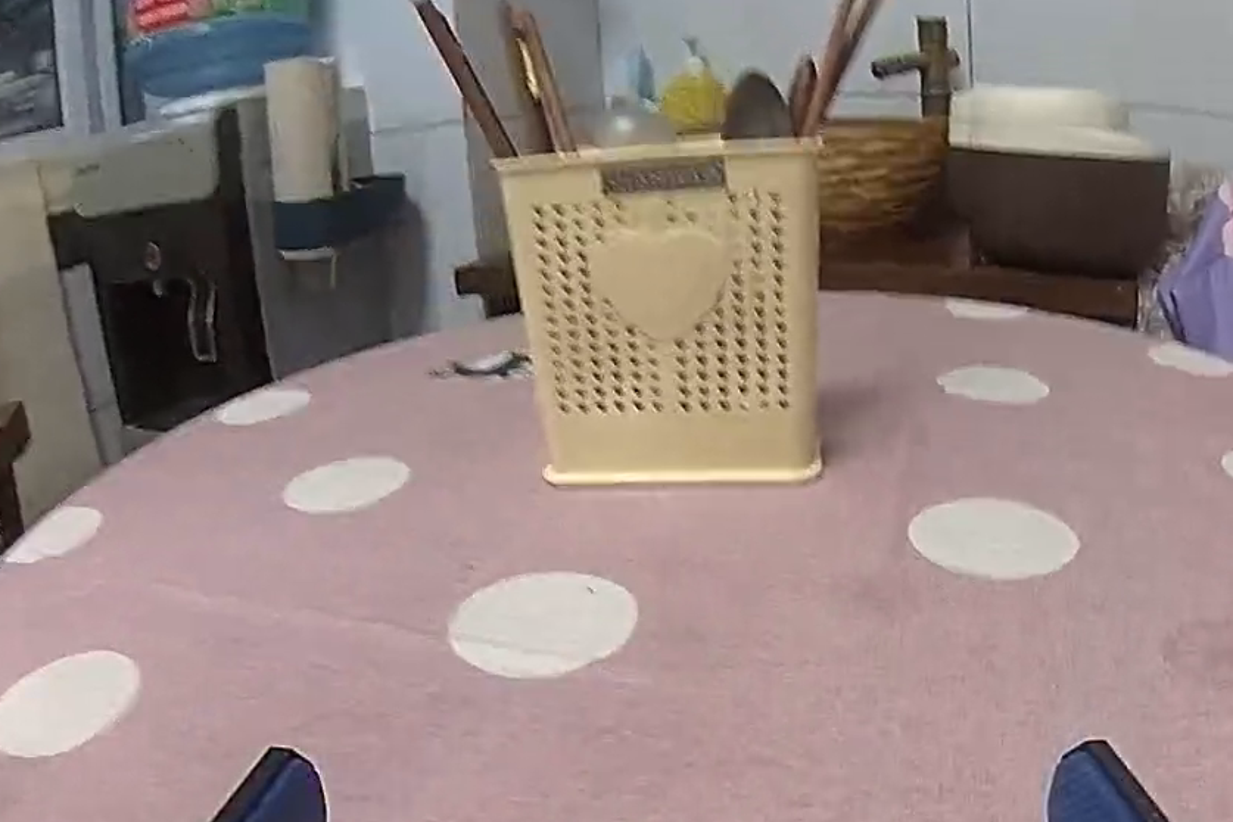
Is the width of the cream utensil holder above 5 centimetres? Write 1 for yes and 0 for no. Answer: 1
How far back from the lens is the chopstick at (435, 25)? Answer: around 34.8 centimetres
How long would a straight line from the cream utensil holder at (665, 271) to the chopstick at (435, 25) be? Answer: around 15.2 centimetres
Estimate how far from the lens the cream utensil holder is. Answer: around 38.2 centimetres
